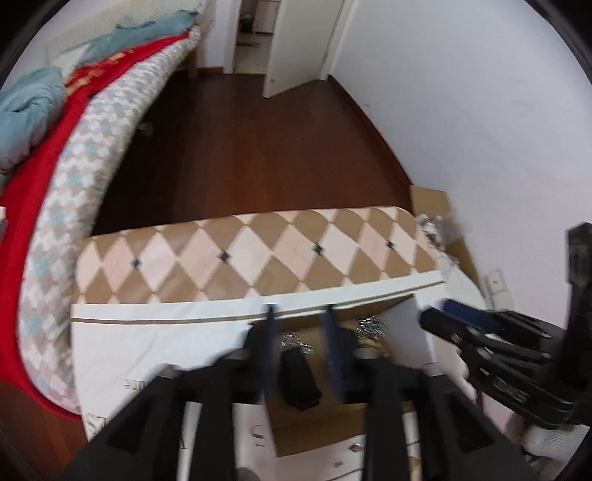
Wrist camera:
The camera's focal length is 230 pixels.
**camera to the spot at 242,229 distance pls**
0.290 m

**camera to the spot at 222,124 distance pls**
1.071 m

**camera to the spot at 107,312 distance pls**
0.198 m

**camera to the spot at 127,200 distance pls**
0.744 m

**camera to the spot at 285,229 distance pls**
0.304 m

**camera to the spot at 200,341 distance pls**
0.218 m

